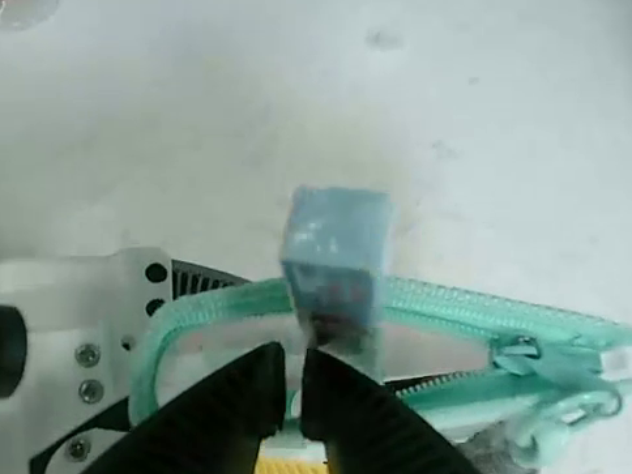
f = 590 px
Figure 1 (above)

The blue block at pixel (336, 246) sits 114 mm from the camera.
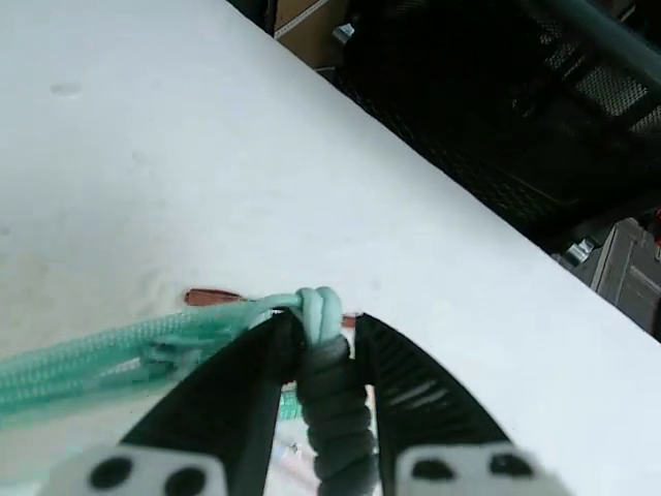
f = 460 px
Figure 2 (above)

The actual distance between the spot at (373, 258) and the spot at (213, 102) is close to 210 mm.
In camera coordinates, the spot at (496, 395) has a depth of 391 mm.
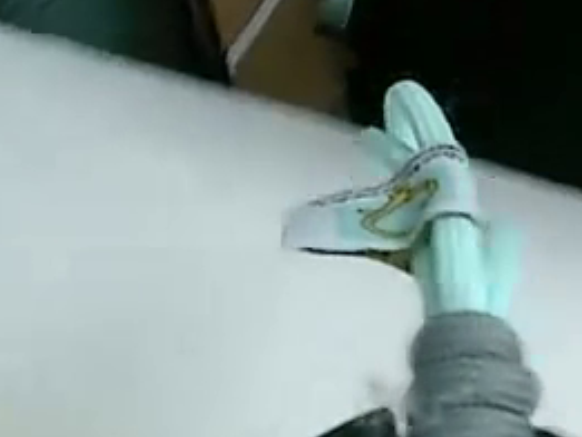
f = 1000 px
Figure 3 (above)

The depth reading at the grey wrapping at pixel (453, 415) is 135 mm.
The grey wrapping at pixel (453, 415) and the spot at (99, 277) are 330 mm apart.
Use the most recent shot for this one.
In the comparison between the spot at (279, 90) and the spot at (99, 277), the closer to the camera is the spot at (99, 277).
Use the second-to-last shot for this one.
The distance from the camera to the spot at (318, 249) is 401 mm.
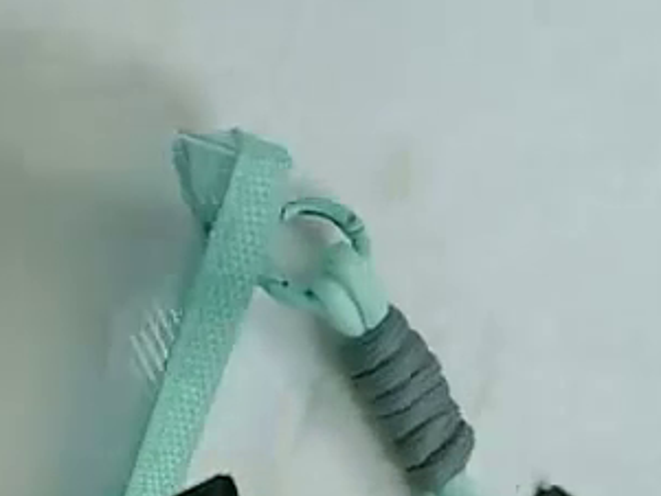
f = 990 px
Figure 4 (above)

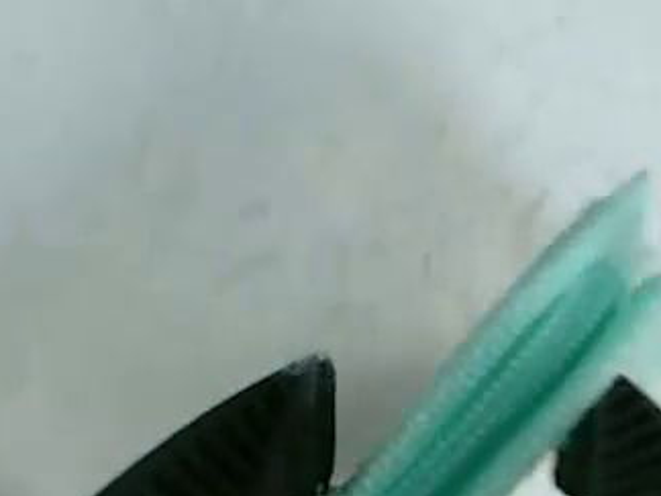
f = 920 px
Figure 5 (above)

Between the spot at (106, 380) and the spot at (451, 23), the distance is 184 mm.
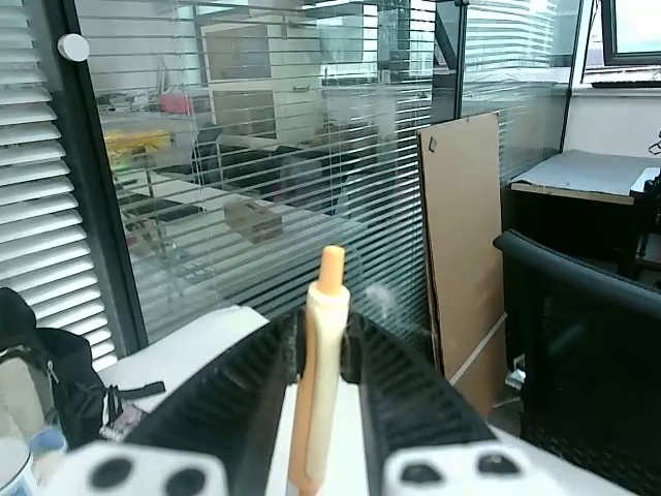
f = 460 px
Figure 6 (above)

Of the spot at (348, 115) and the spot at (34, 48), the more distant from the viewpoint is the spot at (348, 115).
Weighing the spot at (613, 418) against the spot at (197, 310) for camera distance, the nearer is the spot at (613, 418).
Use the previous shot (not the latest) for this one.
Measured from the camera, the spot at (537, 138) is 323 mm away.
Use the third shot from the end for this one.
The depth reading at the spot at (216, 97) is 208 mm.
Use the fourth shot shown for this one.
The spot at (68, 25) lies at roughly 202 mm from the camera.
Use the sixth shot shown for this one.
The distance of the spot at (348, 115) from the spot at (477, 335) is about 784 mm.
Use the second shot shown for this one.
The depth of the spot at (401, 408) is 92 mm.
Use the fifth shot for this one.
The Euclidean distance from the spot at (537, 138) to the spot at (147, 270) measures 153 mm.
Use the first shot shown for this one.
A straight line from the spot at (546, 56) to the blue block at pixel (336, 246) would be 372 mm long.
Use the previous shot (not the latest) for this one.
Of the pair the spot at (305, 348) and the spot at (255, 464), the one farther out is the spot at (305, 348).
